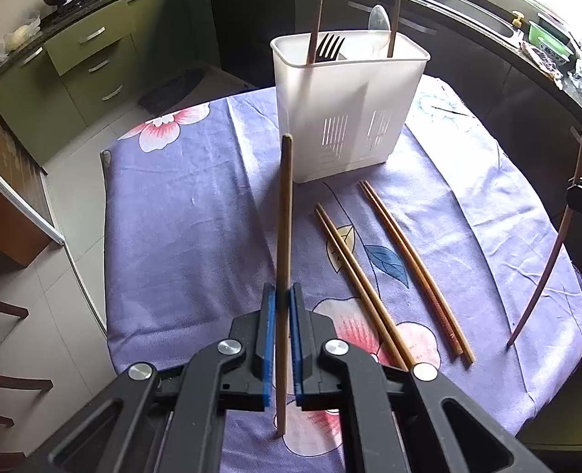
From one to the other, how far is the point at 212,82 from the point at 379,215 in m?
1.710

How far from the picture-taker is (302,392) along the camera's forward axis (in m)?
0.067

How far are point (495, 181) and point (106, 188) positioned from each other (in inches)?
22.61

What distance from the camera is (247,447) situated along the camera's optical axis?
0.662 ft

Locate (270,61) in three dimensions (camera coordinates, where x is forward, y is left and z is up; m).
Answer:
(1.218, 0.098, 0.870)

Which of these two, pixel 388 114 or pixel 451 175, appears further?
pixel 451 175

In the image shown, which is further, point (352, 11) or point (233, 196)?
point (352, 11)

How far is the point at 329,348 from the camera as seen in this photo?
80mm

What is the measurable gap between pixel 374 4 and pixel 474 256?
832 mm

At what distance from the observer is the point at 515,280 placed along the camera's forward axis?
0.270 meters

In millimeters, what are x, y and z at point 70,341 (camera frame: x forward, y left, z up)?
(867, 920, -458)

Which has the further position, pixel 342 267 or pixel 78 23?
pixel 78 23

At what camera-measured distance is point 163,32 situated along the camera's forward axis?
1247mm

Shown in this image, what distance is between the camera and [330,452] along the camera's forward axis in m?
0.200

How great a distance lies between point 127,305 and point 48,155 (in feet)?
5.594

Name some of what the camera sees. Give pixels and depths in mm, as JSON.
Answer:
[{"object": "fork", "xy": [329, 47], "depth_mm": 232}, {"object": "spoon", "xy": [379, 20], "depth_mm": 219}, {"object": "white utensil holder", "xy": [347, 104], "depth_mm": 236}, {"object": "bench", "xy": [173, 216], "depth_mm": 309}]

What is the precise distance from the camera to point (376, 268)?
283 mm

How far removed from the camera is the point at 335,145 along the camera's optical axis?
28.3 centimetres
